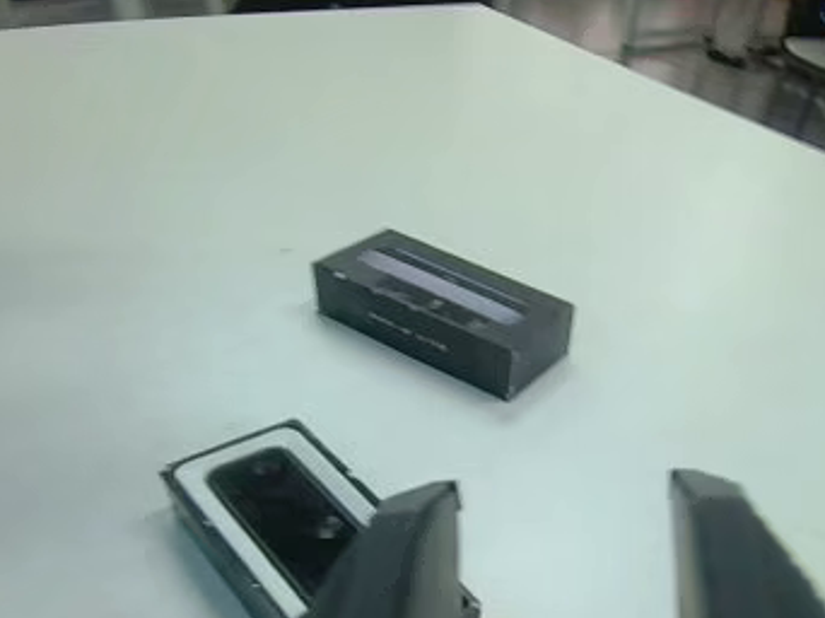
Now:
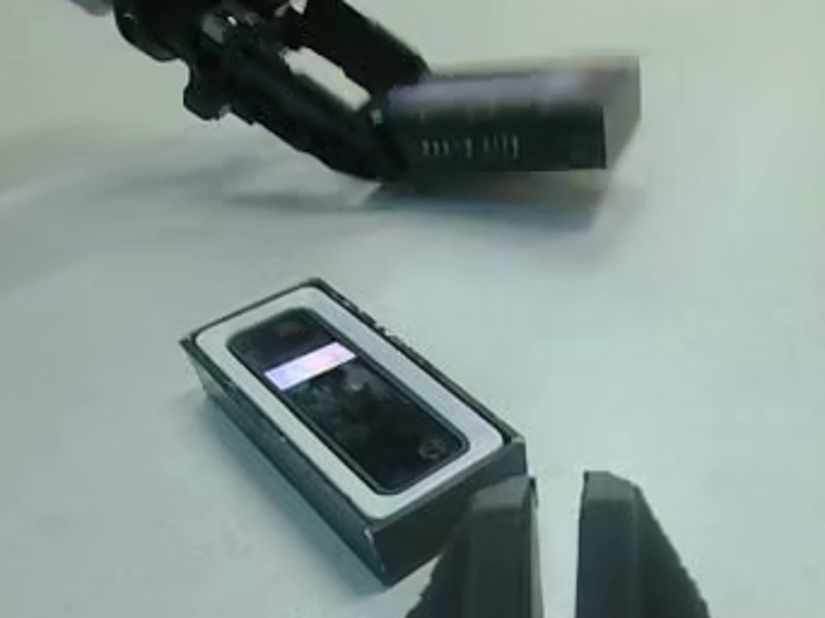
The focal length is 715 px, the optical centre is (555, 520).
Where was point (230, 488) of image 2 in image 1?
[191, 616]
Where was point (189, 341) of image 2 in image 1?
[168, 473]
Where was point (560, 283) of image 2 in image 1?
[514, 433]
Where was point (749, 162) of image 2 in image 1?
[686, 332]
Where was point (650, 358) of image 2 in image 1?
[589, 518]
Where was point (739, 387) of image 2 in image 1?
[664, 554]
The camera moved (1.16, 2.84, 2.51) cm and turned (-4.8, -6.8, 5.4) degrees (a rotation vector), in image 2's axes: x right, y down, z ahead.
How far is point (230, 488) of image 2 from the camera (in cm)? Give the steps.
In image 1: (191, 616)
Lens distortion: small
Corrected for the turn = (191, 616) rotated by (4.8, 6.8, -5.4) degrees = (302, 580)
Disparity in y = 580 − 488 = 92 px
Pixels from centre = 580 − 520 = 60 px
Depth = (focal length × move down − pixels from centre × move ahead) ÷ disparity = (715 × 2.84 − 60 × 2.51) ÷ 92 = (2030.6 − 150.6) ÷ 92 = 1880 ÷ 92 = 20.4 cm
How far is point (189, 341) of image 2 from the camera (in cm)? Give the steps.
In image 1: (168, 473)
Lens distortion: small
Corrected for the turn = (168, 473) rotated by (4.8, 6.8, -5.4) degrees = (264, 448)
Disparity in y = 448 − 341 = 107 px
Pixels from centre = 448 − 520 = -72 px
Depth = (focal length × move down − pixels from centre × move ahead) ÷ disparity = (715 × 2.84 − (-72) × 2.51) ÷ 107 = (2030.6 − (-180.72)) ÷ 107 = 2211.32 ÷ 107 = 20.7 cm
